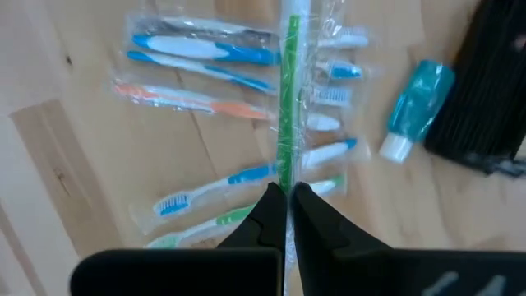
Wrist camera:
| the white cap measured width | 2.2 centimetres |
